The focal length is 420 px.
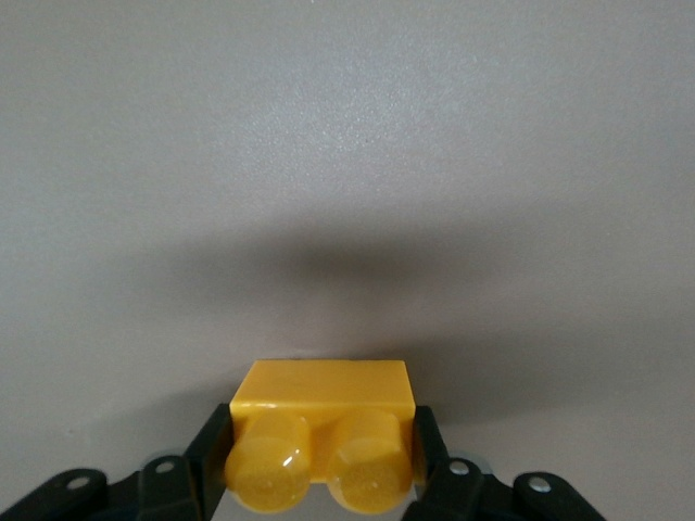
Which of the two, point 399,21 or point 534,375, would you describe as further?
point 534,375

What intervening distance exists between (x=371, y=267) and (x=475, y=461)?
9.7cm

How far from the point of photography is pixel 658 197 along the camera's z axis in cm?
16.1

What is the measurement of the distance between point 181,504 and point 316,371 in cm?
7.6

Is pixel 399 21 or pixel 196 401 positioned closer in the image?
pixel 399 21

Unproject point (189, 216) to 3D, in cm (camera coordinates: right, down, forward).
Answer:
(-6.3, -1.9, 16.4)

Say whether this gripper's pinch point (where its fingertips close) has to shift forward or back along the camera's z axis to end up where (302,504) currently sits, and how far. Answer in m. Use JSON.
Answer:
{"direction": "forward", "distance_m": 0.021}

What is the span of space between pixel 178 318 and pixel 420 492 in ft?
0.369

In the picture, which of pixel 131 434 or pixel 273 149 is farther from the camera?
pixel 131 434

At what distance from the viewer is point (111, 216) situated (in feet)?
0.538

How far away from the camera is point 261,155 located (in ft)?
0.524

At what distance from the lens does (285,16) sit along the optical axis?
151mm

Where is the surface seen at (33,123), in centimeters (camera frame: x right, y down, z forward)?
(-12.0, -5.4, 15.8)

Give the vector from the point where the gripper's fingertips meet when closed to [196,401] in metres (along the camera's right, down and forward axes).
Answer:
(-0.055, -0.005, 0.013)

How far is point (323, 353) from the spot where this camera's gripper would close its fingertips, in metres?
0.028

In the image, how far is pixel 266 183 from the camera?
0.530ft

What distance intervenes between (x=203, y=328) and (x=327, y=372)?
0.179 ft

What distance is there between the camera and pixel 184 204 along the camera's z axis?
163mm

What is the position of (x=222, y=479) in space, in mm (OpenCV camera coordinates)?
(-42, 70, 136)

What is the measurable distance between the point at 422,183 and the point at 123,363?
143mm

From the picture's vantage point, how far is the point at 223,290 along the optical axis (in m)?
0.169

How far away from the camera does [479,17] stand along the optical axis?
15.1 cm

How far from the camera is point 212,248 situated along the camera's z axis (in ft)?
0.544

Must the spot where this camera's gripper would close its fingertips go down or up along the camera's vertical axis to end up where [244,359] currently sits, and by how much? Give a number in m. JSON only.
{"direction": "up", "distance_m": 0.023}

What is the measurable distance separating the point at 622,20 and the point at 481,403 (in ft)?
0.509
